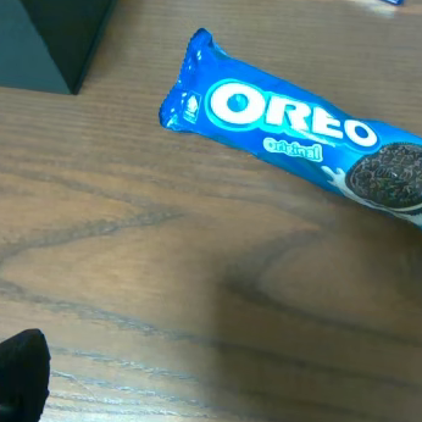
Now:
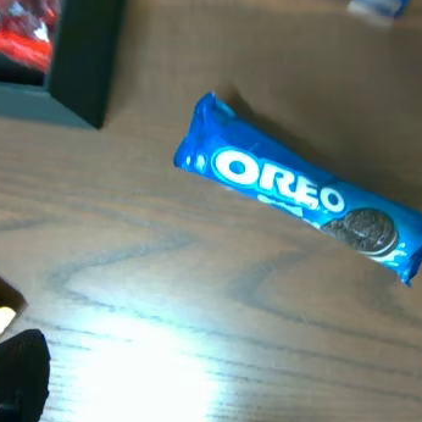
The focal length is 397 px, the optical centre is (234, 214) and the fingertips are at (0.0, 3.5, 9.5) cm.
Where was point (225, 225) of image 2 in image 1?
[220, 197]
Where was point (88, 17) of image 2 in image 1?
out of view
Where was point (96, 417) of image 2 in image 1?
out of view
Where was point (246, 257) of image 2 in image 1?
[249, 237]
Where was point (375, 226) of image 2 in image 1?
[420, 162]
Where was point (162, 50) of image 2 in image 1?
[155, 28]
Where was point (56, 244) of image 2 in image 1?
out of view
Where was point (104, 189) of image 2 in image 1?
[69, 156]
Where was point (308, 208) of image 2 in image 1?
[330, 144]
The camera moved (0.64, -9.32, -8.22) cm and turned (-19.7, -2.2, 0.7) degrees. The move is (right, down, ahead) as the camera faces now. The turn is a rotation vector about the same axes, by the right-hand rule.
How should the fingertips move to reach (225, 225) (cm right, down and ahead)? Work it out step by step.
Match in image 1: (220, 197)
Lens distortion: small
Corrected for the turn = (220, 197) rotated by (19.7, 2.2, -0.7) degrees = (234, 53)
Disparity in y = 53 − 225 = -172 px
Pixels from centre = 53 − 214 = -161 px
Depth = (focal length × move down − pixels from centre × move ahead) ÷ disparity = (397 × (-9.32) − (-161) × (-8.22)) ÷ (-172) = (-3700.04 − 1323.42) ÷ (-172) = -5023.46 ÷ (-172) = 29.2 cm
Right of the camera = (x − centre x) × depth ÷ focal length = (225 − 234) × 29.2 ÷ 397 = -0.7 cm
Down from the camera = (y − centre y) × depth ÷ focal length = (225 − 214) × 29.2 ÷ 397 = 0.8 cm
From the fingertips = (right, down, depth) − fingertips = (-0.7, 0.8, 29.2) − (0.0, 3.5, 9.5) = (-0.7, -2.7, 19.7) cm
Would closing now pinch that exact spot? no
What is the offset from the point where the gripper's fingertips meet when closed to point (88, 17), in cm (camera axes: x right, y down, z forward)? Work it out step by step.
Match in image 1: out of view, so can't triangulate
Depth ≈ 25.7 cm
Right of the camera = (x − centre x) × depth ÷ focal length = (88 − 234) × 25.7 ÷ 397 = -9.5 cm
Down from the camera = (y − centre y) × depth ÷ focal length = (17 − 214) × 25.7 ÷ 397 = -12.8 cm
From the fingertips = (right, down, depth) − fingertips = (-9.5, -12.8, 25.7) − (0.0, 3.5, 9.5) = (-9.5, -16.3, 16.2) cm
Would closing now pinch that exact spot? no
